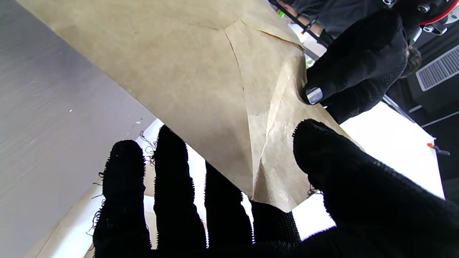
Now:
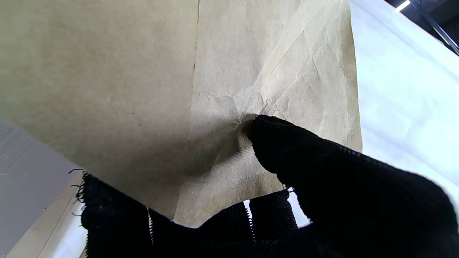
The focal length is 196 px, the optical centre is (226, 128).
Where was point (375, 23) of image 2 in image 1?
hidden
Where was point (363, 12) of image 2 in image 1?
hidden
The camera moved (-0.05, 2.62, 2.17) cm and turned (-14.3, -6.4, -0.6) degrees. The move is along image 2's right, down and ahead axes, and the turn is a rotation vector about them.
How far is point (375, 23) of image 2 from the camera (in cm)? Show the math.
Same point in image 1: hidden, so can't triangulate
Depth by eye ≈ 78.1 cm
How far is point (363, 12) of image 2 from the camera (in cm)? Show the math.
Same point in image 1: hidden, so can't triangulate
Depth by eye ≈ 77.8 cm
